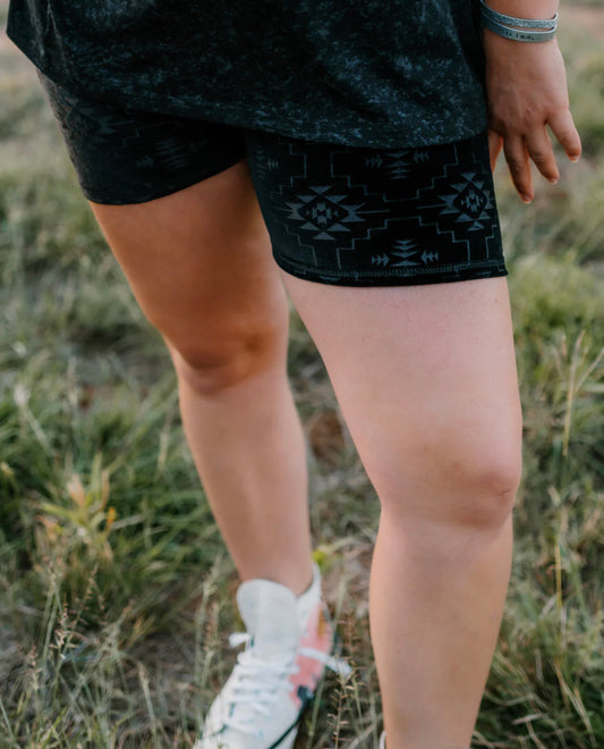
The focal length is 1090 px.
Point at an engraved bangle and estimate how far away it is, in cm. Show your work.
Location: (517, 32)
Edge pixels: (483, 25), (551, 39)
Size in the image = sqrt((551 - 483)^2 + (39 - 25)^2) = 69 px
Physical size ≈ 6.4 cm
Depth = focal length * physical size / size in the image = 1090 * 6.4 / 69 = 101.1 cm
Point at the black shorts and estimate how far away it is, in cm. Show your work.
Location: (305, 193)
Edge pixels: (64, 135), (499, 237)
Size in the image = sqrt((499 - 64)^2 + (237 - 135)^2) = 447 px
Physical size ≈ 39.9 cm
Depth = focal length * physical size / size in the image = 1090 * 39.9 / 447 = 97.3 cm
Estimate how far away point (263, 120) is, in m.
0.96
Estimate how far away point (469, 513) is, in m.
0.99
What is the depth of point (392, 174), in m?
0.94
